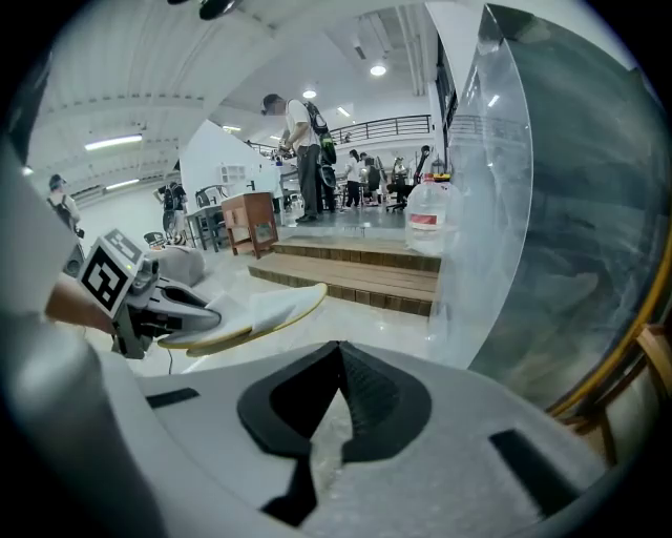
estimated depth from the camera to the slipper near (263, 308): 23.3 cm.
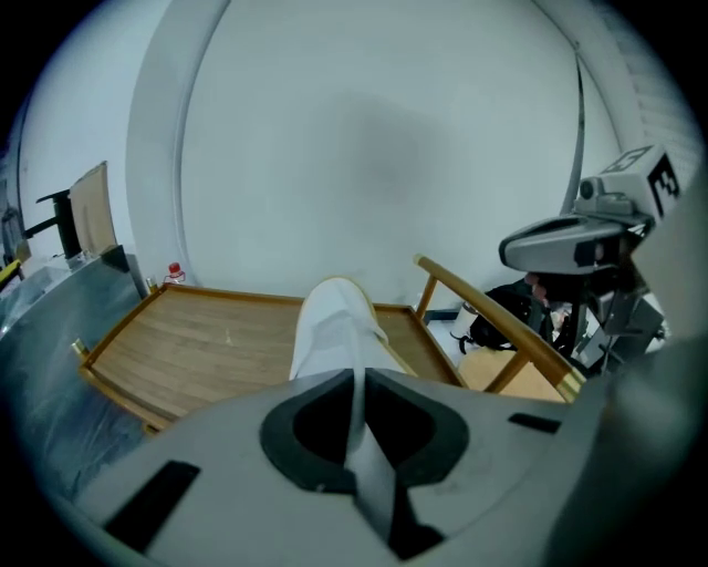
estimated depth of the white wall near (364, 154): 35.8 cm.
